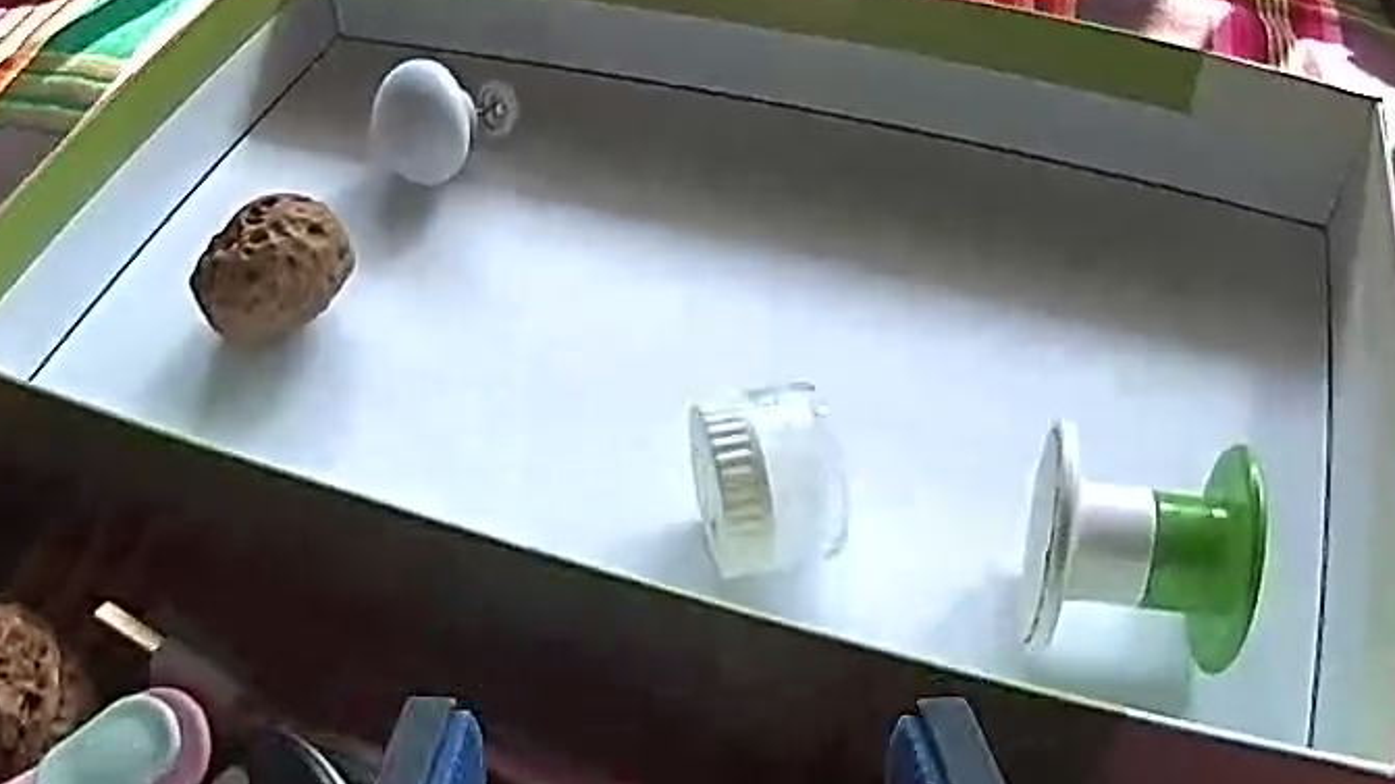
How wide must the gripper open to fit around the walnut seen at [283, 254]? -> About 0.030 meters.
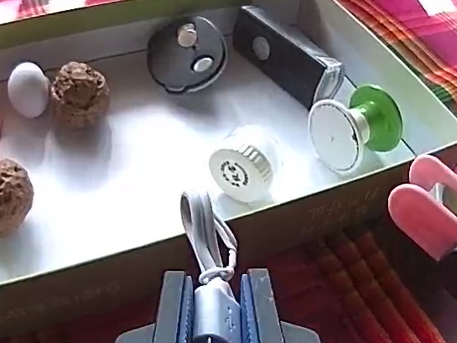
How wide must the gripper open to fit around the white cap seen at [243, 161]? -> About 0.027 meters.
